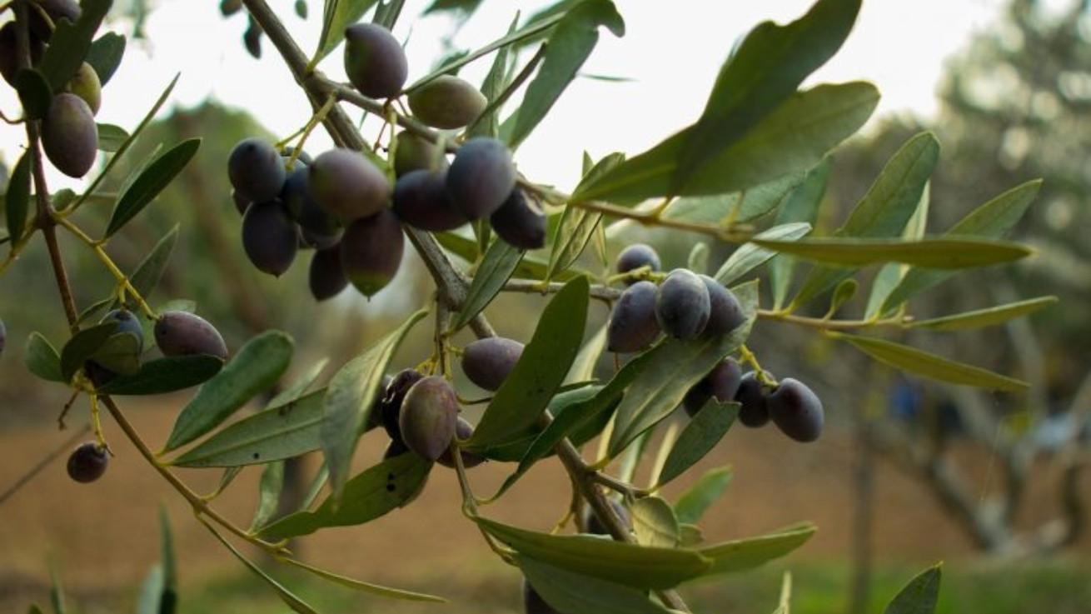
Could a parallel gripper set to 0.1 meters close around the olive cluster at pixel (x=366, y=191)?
yes
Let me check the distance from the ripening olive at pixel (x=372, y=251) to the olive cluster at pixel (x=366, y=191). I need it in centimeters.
1.6
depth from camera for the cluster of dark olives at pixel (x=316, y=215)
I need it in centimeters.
39.5
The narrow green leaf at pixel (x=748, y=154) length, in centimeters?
7.0
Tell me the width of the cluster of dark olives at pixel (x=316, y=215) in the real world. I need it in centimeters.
4.8
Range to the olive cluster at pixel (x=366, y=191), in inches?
14.1
